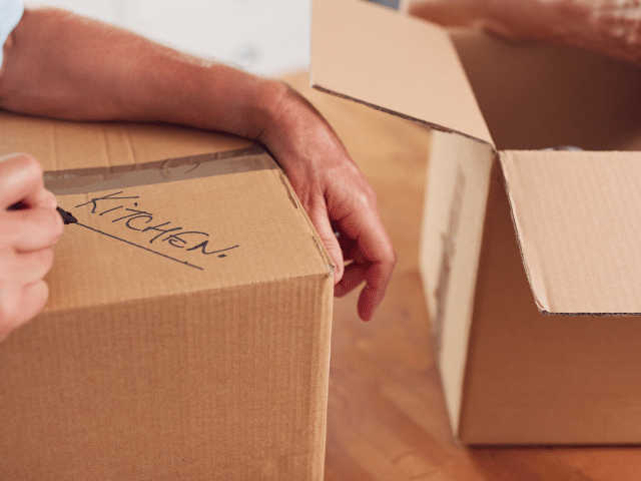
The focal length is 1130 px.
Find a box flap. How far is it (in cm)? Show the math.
Location: (393, 64)
Endpoints: (314, 18), (491, 138)
Span in the image = √((491 − 314)² + (138 − 18)²) = 214 px
Real span ≈ 18.4 cm
Depth = focal length × real span ÷ span in the image = 1130 × 18.4 ÷ 214 = 97.2 cm
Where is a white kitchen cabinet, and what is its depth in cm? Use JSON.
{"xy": [239, 1], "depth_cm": 260.0}
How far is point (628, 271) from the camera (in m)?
0.817
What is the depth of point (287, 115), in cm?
93.5
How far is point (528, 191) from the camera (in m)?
0.853
